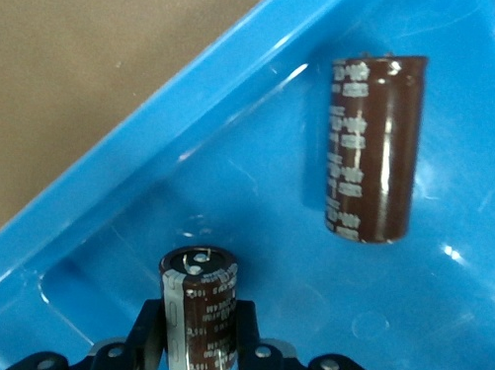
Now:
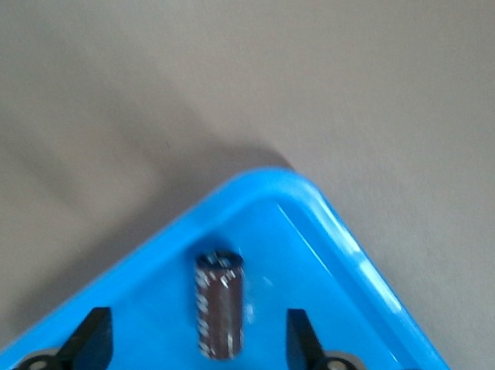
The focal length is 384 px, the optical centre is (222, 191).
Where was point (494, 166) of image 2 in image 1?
out of view
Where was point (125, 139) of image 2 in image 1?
out of view
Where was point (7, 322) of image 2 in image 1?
[4, 203]
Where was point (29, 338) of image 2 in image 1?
[38, 205]
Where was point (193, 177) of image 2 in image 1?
out of view
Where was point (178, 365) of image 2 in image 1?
[278, 272]
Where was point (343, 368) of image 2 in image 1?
on the gripper
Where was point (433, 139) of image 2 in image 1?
out of view
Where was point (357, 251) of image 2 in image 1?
out of view
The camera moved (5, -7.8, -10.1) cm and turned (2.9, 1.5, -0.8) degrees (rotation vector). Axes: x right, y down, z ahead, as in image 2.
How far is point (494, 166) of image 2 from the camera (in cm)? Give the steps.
Same point in image 1: out of view, so can't triangulate
Depth by eye ~ 23.3 cm
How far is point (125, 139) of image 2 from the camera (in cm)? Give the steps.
Same point in image 1: out of view, so can't triangulate
Depth by eye ~ 22.9 cm
